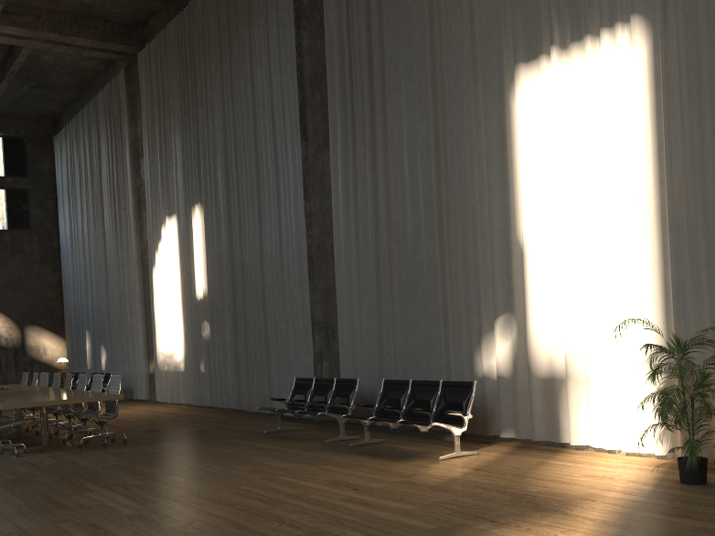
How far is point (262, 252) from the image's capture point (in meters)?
15.0

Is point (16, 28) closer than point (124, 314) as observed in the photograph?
Yes

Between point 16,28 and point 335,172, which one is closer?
point 335,172

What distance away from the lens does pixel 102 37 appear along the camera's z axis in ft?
65.7

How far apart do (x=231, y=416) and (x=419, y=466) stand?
7.72 meters

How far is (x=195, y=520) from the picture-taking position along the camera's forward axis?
20.5 ft

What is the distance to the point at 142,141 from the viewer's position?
68.5 ft

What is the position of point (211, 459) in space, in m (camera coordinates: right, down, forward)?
(-1.78, 2.33, 9.63)

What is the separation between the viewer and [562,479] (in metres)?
7.16

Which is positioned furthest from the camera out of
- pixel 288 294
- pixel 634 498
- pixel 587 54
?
pixel 288 294

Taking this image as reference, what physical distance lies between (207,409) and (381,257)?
736 centimetres

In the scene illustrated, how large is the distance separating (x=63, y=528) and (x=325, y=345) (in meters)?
7.45

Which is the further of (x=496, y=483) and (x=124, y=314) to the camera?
(x=124, y=314)

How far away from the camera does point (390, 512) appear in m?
6.17

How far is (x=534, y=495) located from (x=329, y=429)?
6032 millimetres

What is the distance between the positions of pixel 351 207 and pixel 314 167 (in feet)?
5.58

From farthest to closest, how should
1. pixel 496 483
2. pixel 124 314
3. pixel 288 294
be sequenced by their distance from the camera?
pixel 124 314, pixel 288 294, pixel 496 483

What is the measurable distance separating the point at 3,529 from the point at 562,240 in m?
6.18

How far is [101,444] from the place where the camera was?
39.0 feet

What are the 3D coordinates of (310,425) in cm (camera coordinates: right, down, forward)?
(-77, 257, 1291)

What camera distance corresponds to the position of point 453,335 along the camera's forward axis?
34.2 ft

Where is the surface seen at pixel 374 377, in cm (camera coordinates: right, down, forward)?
(25, 164, 1198)

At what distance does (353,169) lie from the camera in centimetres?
1238
